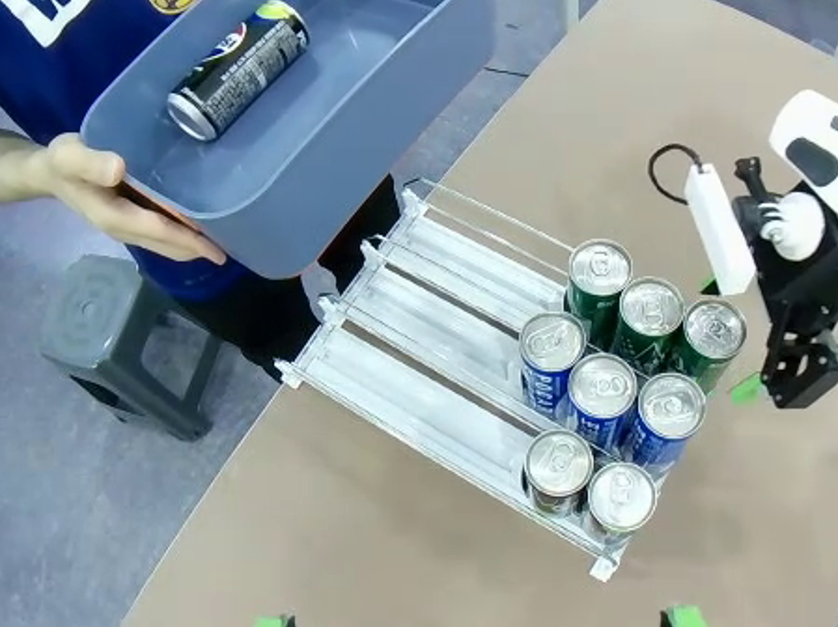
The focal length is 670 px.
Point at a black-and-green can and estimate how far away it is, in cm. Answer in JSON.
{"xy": [600, 262], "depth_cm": 52.6}
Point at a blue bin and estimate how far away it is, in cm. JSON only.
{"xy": [305, 150], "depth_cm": 36.0}
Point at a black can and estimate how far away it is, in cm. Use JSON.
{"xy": [267, 41], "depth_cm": 43.0}
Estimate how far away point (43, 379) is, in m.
1.73
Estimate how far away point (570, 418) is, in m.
0.58
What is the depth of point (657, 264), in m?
0.67
